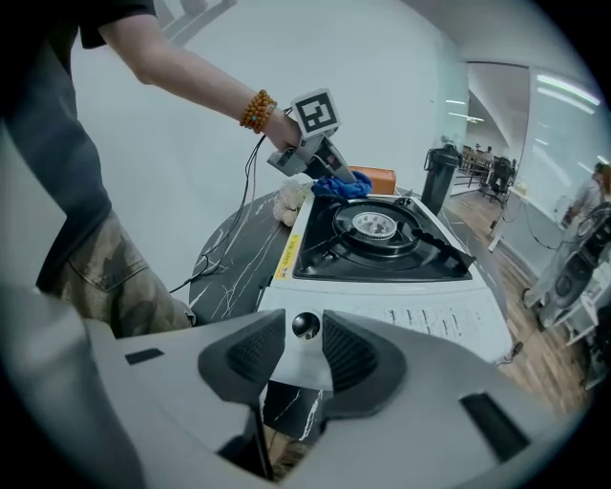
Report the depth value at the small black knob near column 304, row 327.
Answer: 10.6 centimeters
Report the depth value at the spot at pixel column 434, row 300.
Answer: 10.3 centimeters
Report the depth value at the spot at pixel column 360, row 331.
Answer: 7.2 centimeters
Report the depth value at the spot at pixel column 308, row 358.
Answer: 9.5 centimeters
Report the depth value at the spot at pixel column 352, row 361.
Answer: 7.1 centimeters
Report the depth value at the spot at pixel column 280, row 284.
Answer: 14.1 centimeters
